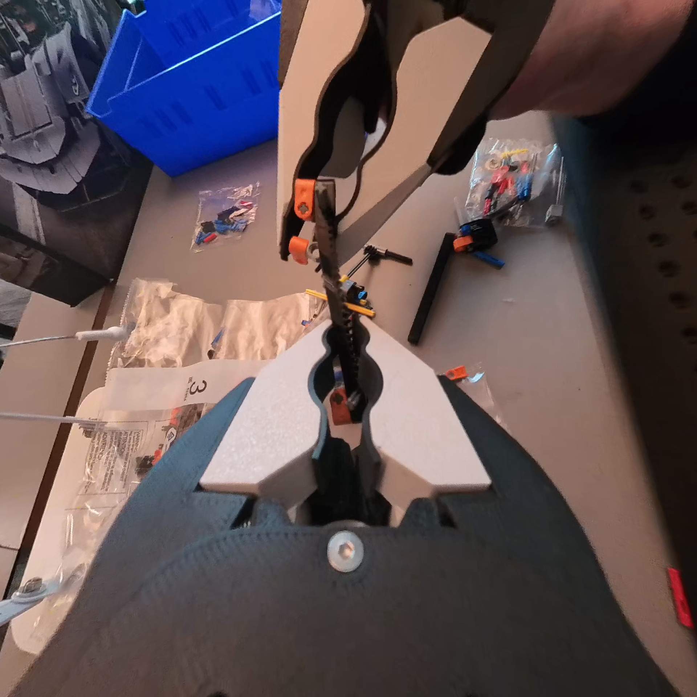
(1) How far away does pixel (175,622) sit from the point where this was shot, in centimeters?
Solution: 4.2 centimeters
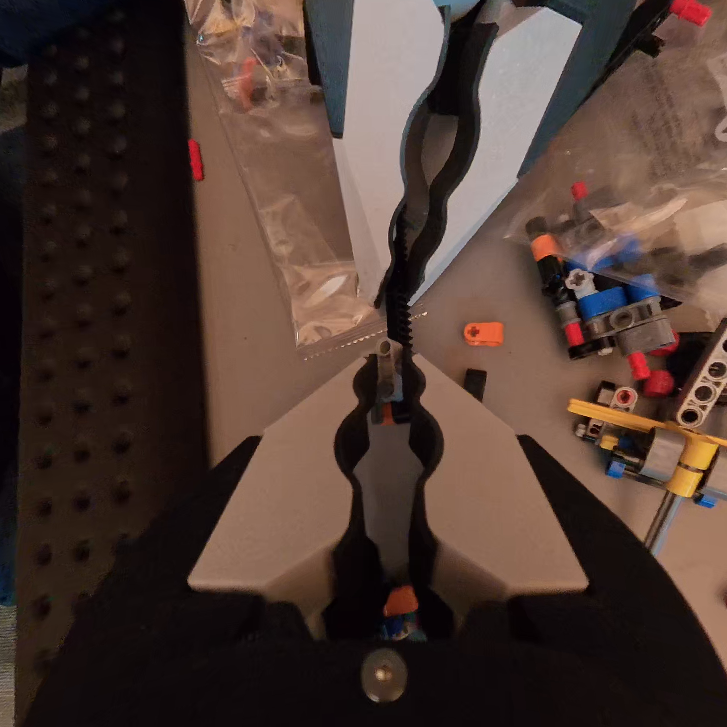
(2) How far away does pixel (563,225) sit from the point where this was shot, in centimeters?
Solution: 14.8 centimeters
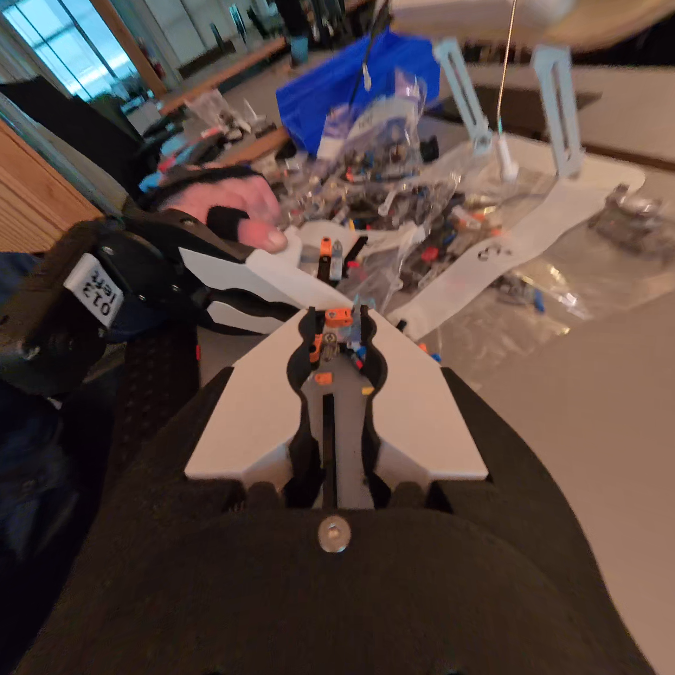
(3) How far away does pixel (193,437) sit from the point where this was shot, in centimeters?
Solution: 7.0 centimeters
